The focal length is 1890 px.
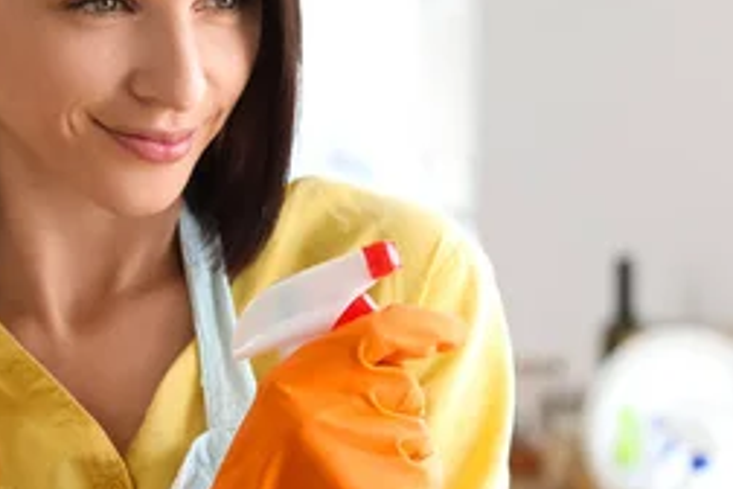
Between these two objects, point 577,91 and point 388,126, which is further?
point 388,126

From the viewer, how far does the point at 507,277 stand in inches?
128

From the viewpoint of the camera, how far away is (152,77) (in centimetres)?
98

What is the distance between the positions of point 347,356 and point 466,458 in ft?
0.65

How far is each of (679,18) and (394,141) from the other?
82.0 inches

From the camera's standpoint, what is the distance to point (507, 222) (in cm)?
322

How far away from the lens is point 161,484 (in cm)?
106

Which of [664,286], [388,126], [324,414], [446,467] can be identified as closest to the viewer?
[324,414]

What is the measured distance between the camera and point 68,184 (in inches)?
43.4

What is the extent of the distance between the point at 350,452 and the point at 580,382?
206 cm

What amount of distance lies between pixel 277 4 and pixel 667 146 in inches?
59.8

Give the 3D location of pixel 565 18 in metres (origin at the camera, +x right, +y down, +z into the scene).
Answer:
(0.30, -0.34, 2.86)

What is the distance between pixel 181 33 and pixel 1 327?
23 centimetres

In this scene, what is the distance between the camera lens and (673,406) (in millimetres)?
2181

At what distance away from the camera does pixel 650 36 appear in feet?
8.29

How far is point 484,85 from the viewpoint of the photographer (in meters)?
3.28

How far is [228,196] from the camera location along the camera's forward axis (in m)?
1.12

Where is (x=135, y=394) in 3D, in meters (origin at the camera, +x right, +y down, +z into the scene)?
(-0.14, 0.09, 1.11)

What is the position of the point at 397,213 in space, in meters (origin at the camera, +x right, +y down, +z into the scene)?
(0.02, -0.02, 1.11)

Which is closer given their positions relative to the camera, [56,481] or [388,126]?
[56,481]

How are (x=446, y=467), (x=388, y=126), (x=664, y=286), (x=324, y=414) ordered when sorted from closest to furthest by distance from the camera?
(x=324, y=414) → (x=446, y=467) → (x=664, y=286) → (x=388, y=126)

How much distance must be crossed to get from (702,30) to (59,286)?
4.54 feet

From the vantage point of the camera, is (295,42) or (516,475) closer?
(295,42)
